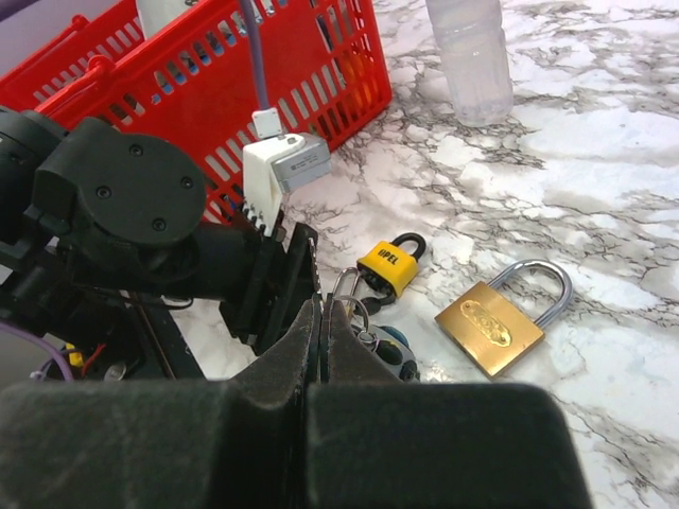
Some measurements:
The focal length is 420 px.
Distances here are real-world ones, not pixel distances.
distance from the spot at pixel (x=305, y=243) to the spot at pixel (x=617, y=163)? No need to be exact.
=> about 29 cm
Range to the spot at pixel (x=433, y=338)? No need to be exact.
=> about 34 cm
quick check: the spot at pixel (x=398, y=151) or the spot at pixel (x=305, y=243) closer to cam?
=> the spot at pixel (x=305, y=243)
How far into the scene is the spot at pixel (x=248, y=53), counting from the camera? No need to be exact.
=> about 42 cm
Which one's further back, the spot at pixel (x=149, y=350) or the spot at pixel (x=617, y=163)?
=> the spot at pixel (x=149, y=350)
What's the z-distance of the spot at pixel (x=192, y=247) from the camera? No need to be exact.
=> about 26 cm
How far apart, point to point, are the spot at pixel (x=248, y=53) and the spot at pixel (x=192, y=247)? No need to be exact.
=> about 26 cm
